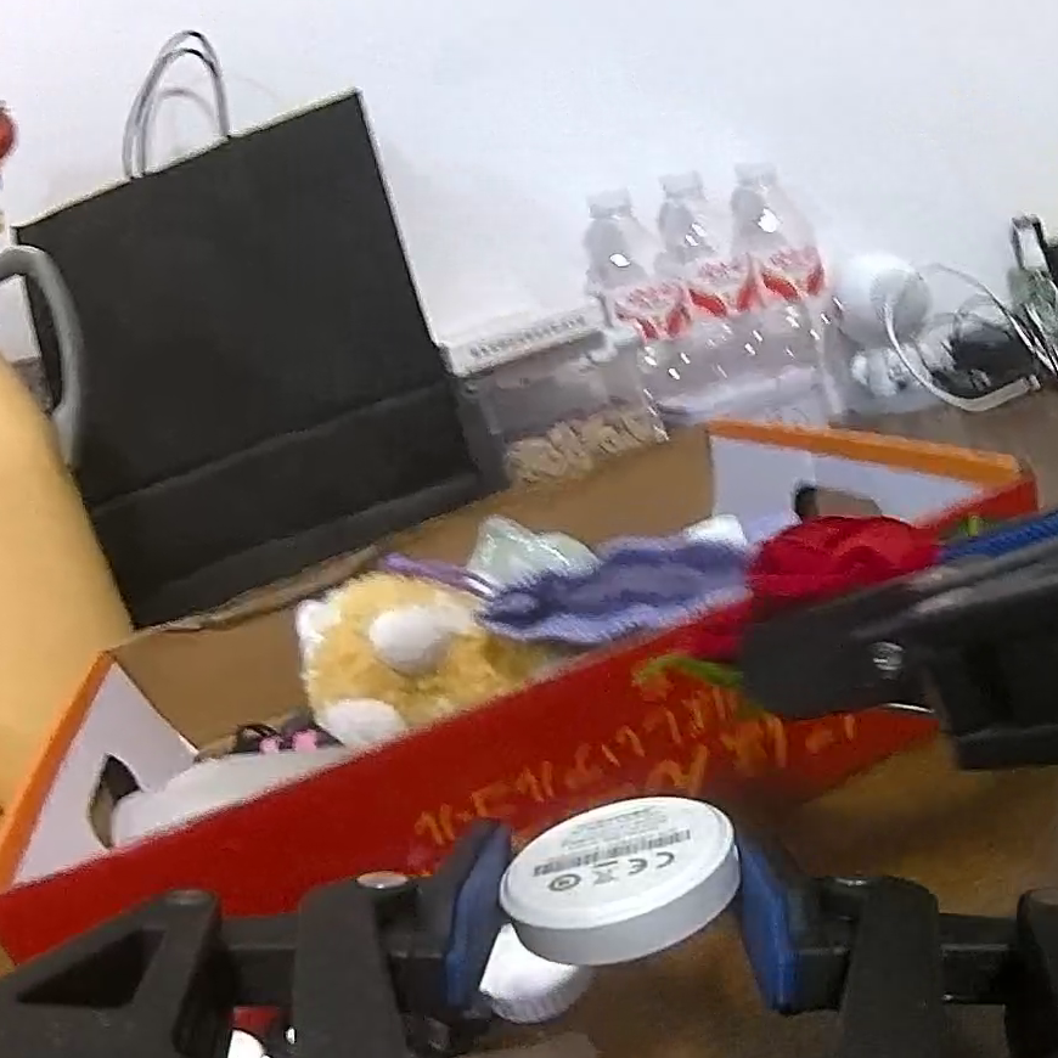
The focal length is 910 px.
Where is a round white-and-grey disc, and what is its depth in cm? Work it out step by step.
Position in the image: (620, 872)
Opposite edges: (507, 917), (737, 848)
Apparent span = sqrt((737 - 507)^2 + (917 - 848)^2) = 240 px
Actual span: about 3.4 cm
Distance = focal length * actual span / apparent span = 910 * 3.4 / 240 = 12.9 cm
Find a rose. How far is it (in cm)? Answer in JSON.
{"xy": [827, 553], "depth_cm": 15.9}
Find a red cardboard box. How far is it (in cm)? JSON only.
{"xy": [505, 791], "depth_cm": 21.8}
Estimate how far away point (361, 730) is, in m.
0.25
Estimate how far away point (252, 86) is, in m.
0.56
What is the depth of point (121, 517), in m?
0.52
